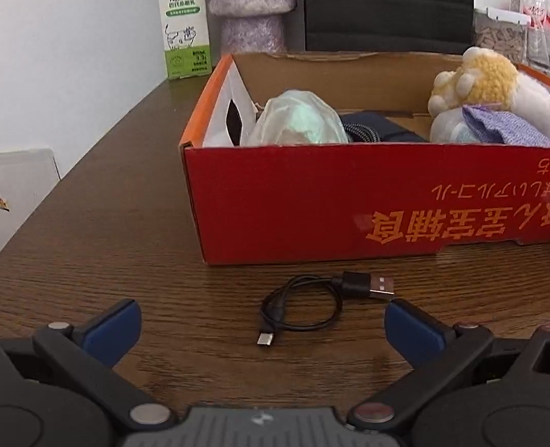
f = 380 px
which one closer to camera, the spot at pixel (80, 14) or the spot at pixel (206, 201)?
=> The spot at pixel (206, 201)
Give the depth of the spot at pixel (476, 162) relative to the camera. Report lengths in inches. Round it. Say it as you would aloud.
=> Six inches
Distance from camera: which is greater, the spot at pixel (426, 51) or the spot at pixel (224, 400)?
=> The spot at pixel (426, 51)
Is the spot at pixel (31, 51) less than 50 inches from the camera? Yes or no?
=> Yes
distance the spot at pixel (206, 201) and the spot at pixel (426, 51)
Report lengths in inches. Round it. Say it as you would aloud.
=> Nineteen inches
